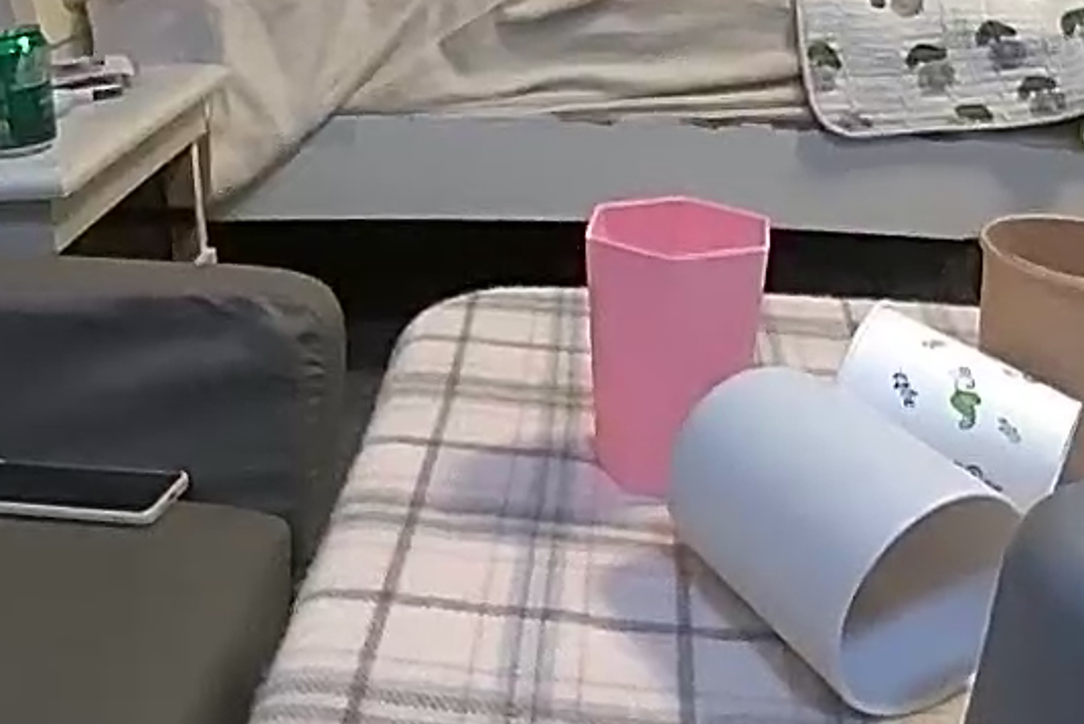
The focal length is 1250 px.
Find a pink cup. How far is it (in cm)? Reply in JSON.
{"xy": [671, 339], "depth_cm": 41.5}
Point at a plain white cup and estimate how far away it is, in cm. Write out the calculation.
Pixel: (839, 556)
Endpoints: (770, 630), (912, 432)
Size in pixels = sqrt((912 - 770)**2 + (630 - 432)**2) = 244 px
Actual size ~ 6.8 cm
Distance = focal length * actual size / size in pixels = 1250 * 6.8 / 244 = 34.8 cm
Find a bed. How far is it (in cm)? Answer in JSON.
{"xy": [768, 47], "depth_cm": 143.5}
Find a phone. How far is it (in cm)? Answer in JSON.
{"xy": [69, 491], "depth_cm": 81.2}
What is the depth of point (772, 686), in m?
0.356
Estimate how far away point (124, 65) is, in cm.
124.3
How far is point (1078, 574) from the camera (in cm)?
22.7
